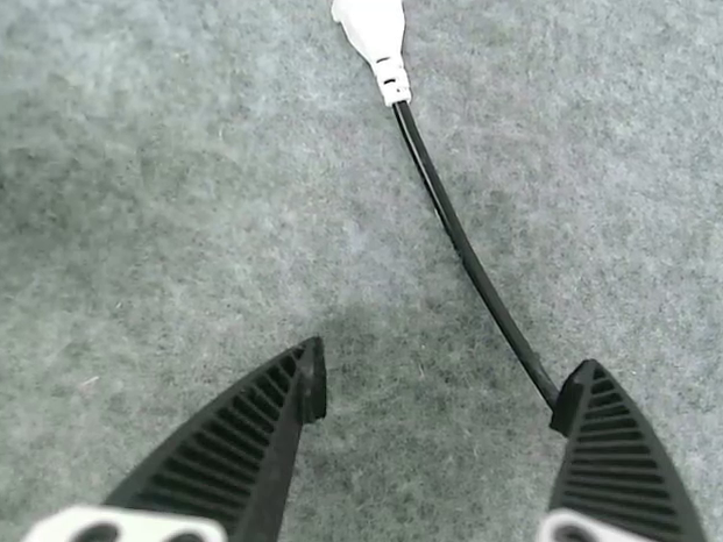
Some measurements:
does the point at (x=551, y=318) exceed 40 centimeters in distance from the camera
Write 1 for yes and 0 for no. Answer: 0
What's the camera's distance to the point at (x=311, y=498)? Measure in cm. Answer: I'd say 14.8 centimeters.
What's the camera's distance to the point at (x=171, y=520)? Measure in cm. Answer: It's roughly 7.4 centimeters from the lens.
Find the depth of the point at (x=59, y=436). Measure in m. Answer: I'd say 0.133 meters.
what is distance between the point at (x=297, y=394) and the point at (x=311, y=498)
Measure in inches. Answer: Approximately 2.0 inches.
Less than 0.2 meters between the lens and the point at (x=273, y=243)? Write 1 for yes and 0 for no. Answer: 1
